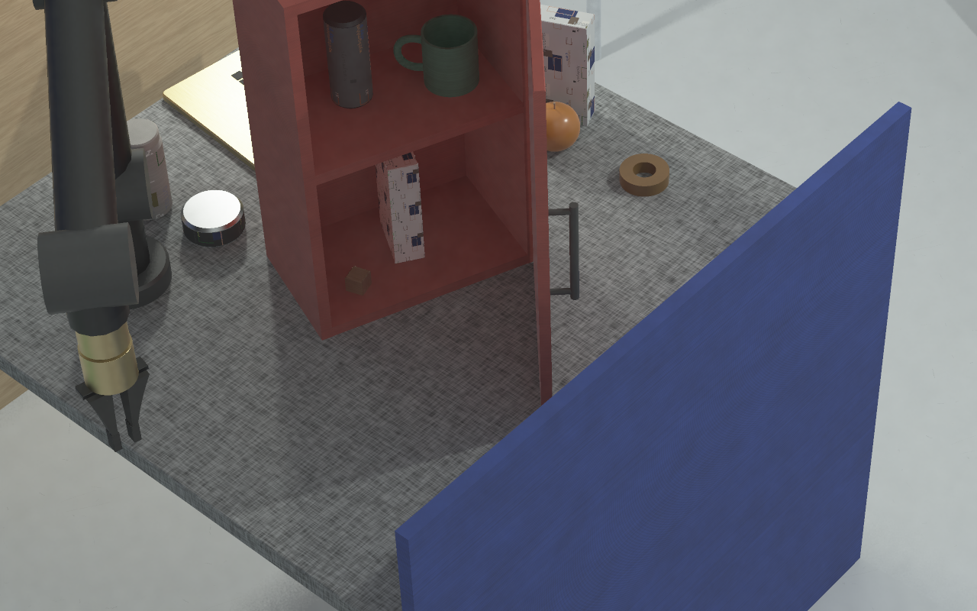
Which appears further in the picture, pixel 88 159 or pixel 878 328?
pixel 878 328

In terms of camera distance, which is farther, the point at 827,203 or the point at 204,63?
the point at 204,63

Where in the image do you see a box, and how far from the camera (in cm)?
[401, 207], 311.6 cm

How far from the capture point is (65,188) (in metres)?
2.68

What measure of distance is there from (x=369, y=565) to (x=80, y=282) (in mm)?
499

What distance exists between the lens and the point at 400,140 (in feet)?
9.72

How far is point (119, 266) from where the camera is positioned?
2.62 meters

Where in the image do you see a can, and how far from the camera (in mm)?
(213, 218), 3228 mm

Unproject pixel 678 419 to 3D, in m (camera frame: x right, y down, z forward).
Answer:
(0.234, 0.140, 2.958)

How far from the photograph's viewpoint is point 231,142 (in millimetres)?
3376

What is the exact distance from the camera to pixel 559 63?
333.0 cm

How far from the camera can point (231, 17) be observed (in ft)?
13.00

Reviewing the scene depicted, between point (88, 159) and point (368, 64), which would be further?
point (368, 64)

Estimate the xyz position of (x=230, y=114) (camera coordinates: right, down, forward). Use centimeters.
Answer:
(-36.6, -27.1, 341.9)

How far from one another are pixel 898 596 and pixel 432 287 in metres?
0.96

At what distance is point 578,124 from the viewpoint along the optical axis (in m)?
3.33

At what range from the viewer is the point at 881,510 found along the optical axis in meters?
3.75

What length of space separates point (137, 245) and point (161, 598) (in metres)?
0.76

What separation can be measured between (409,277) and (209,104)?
0.48 meters
